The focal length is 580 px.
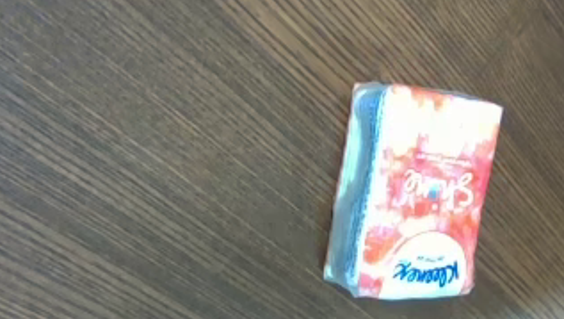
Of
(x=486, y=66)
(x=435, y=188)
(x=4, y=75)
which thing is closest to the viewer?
(x=4, y=75)

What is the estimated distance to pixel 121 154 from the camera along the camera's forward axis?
0.189m

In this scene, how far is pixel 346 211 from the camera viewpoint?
0.664 ft

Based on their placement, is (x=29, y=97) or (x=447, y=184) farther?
(x=447, y=184)

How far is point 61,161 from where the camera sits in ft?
0.603

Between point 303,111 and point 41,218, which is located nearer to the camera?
point 41,218

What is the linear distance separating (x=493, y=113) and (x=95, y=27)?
135mm

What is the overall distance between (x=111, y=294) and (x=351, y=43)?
0.381ft

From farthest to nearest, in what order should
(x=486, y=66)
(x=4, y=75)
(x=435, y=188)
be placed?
1. (x=486, y=66)
2. (x=435, y=188)
3. (x=4, y=75)

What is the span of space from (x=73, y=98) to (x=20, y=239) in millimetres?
44

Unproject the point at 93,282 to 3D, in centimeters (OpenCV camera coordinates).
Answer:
(-5.7, 3.8, 19.1)

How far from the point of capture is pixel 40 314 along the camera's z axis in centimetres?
18.7

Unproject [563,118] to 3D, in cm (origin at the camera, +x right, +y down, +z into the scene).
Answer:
(12.9, -2.0, 25.0)

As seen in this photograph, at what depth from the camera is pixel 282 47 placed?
0.202m

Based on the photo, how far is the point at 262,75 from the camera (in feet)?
0.659

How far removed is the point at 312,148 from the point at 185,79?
0.049 meters

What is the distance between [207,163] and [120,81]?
36 mm

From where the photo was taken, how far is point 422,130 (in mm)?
194

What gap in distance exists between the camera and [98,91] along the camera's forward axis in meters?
0.185

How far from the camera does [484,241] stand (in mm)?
242

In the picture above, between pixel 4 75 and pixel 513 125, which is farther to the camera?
pixel 513 125

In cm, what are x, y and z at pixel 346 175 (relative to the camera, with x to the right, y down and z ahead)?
(2.3, 0.6, 20.6)

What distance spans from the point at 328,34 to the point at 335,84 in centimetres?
1.8
